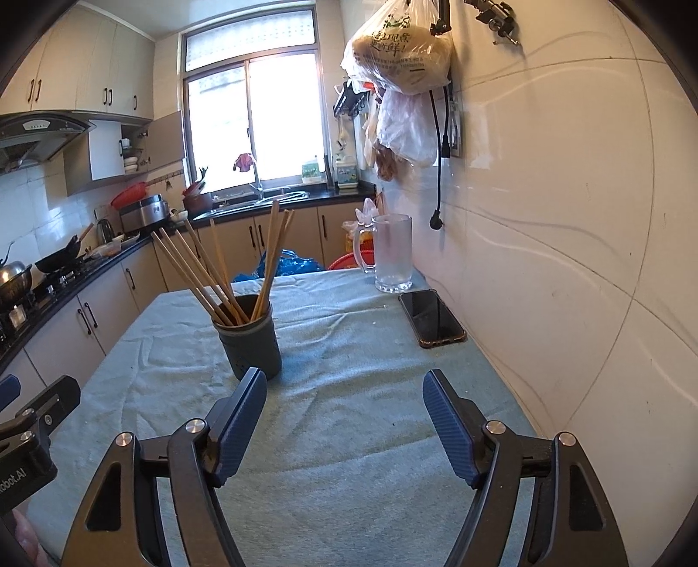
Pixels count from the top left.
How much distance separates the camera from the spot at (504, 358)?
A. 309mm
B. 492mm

B

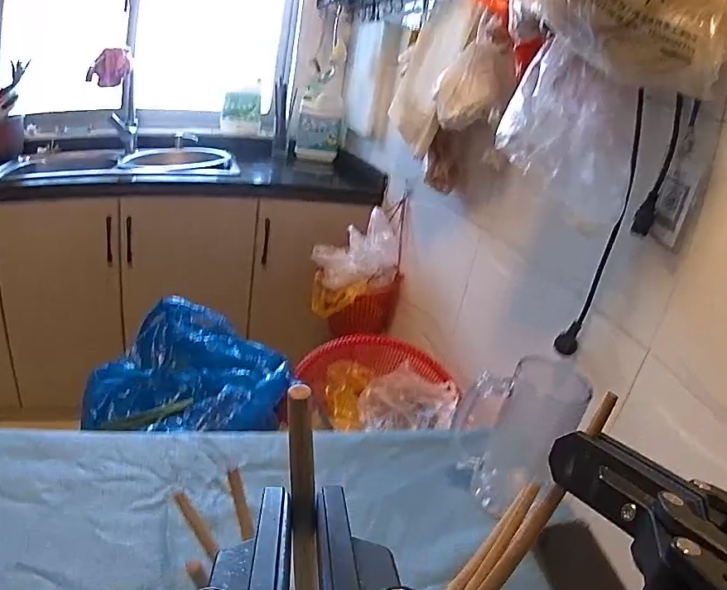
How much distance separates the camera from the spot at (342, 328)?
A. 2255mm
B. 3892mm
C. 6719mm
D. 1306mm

D

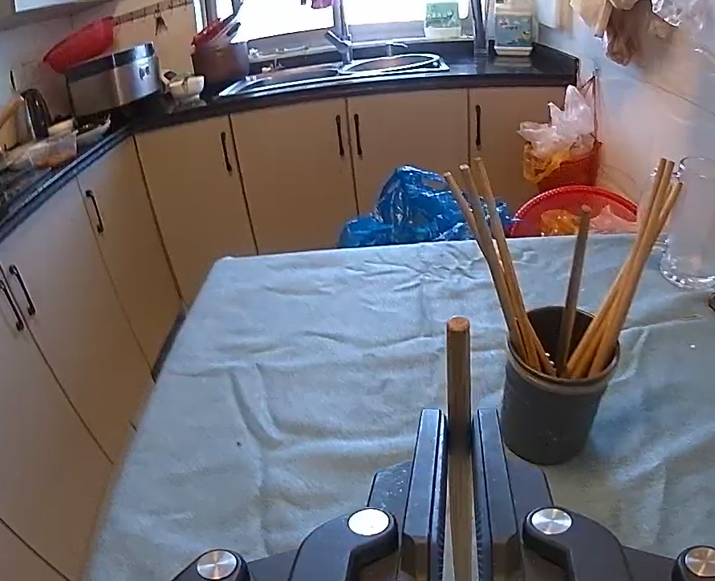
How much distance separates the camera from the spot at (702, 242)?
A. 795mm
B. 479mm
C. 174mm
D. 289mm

B

